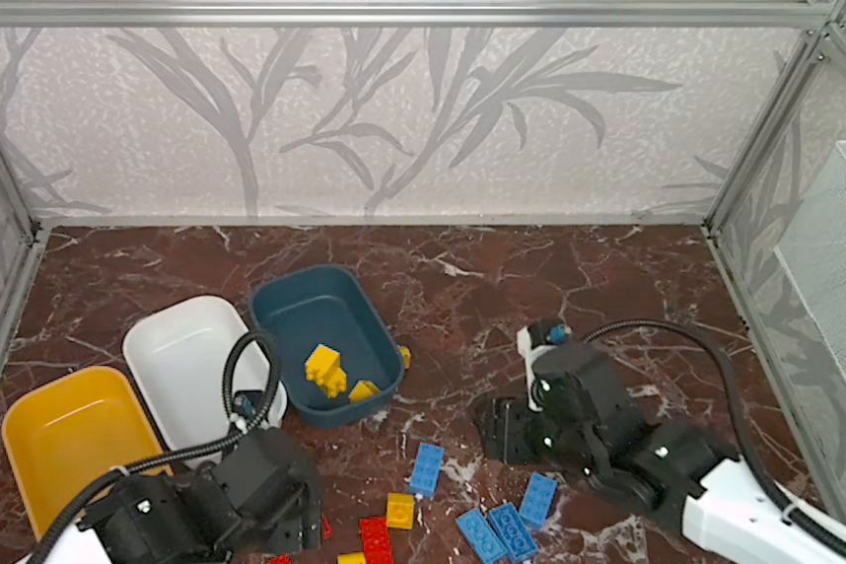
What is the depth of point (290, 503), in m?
0.58
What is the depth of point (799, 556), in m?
0.48
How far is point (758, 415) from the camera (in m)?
1.01
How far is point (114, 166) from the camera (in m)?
1.19
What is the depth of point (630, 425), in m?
0.62
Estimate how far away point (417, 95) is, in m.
1.09
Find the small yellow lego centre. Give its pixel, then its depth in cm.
(399, 515), 89.4 cm
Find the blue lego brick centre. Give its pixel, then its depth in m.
(428, 469), 0.935 m
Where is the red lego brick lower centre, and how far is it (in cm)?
(379, 543), 86.3 cm
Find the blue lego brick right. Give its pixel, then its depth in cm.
(536, 504), 90.3 cm
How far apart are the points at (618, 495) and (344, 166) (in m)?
0.74
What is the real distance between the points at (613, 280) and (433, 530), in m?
0.52
